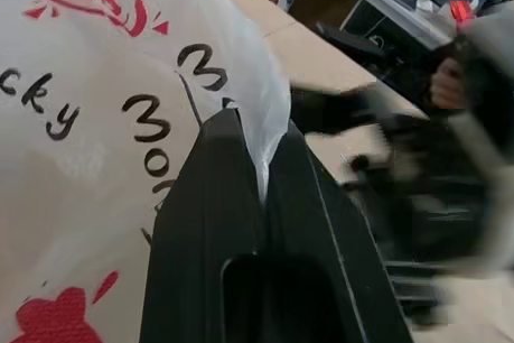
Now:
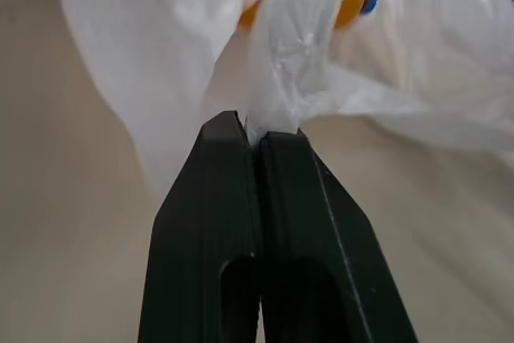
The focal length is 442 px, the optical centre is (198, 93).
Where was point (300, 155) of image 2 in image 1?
on the gripper
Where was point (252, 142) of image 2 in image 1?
on the gripper
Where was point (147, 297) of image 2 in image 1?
on the gripper
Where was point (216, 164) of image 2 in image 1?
on the gripper
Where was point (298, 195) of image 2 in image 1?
on the gripper
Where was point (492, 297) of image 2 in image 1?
out of view
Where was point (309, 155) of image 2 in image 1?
on the gripper
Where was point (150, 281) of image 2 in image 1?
on the gripper
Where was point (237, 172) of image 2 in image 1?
on the gripper
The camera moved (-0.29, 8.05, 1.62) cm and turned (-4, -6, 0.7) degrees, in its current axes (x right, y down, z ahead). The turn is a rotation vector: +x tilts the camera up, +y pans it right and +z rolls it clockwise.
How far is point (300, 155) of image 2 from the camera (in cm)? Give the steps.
Same point in image 1: it moves with the camera, so can't triangulate
Estimated depth ≈ 7.3 cm
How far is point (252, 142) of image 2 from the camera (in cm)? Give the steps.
Same point in image 1: it moves with the camera, so can't triangulate
Estimated depth ≈ 8.0 cm
